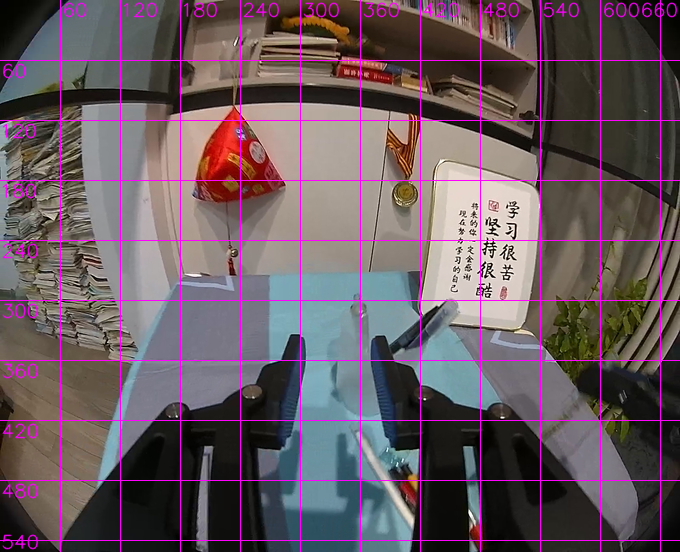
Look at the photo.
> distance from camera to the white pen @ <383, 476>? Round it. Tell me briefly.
The white pen @ <383, 476> has a depth from the camera of 0.17 metres.
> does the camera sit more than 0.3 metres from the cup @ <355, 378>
nope
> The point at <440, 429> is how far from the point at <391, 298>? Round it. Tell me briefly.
Measured point to point, the point at <391, 298> and the point at <440, 429> are 0.35 metres apart.
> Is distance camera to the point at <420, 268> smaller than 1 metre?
yep
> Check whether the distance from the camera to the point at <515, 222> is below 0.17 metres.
nope
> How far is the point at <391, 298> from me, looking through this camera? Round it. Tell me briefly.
The camera is separated from the point at <391, 298> by 0.41 metres.
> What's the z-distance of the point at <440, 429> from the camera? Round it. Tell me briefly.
The range from the camera to the point at <440, 429> is 0.06 metres.
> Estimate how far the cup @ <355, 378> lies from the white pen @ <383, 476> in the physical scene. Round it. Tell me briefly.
Measured in 3D, the distance from the white pen @ <383, 476> to the cup @ <355, 378> is 0.09 metres.
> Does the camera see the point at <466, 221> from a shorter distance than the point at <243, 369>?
nope
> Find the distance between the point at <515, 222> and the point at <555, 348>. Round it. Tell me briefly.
The real-world distance between the point at <515, 222> and the point at <555, 348> is approximately 0.34 metres.
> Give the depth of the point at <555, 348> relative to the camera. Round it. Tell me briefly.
From where the picture was taken, the point at <555, 348> is about 0.43 metres away.
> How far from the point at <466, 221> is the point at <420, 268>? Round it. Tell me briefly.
The point at <420, 268> and the point at <466, 221> are 0.40 metres apart.
